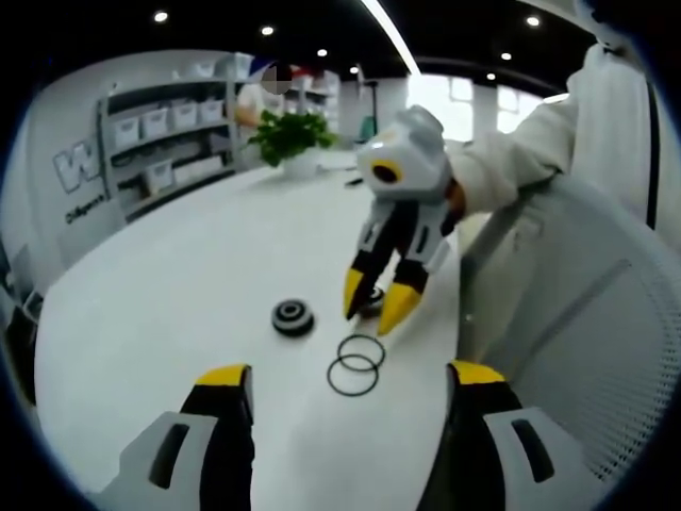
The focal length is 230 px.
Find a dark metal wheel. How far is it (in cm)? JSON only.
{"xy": [293, 317], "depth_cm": 21.6}
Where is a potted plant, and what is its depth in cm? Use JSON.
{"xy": [289, 133], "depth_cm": 73.3}
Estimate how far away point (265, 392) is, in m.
0.164
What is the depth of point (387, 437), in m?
0.131
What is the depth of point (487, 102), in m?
3.339
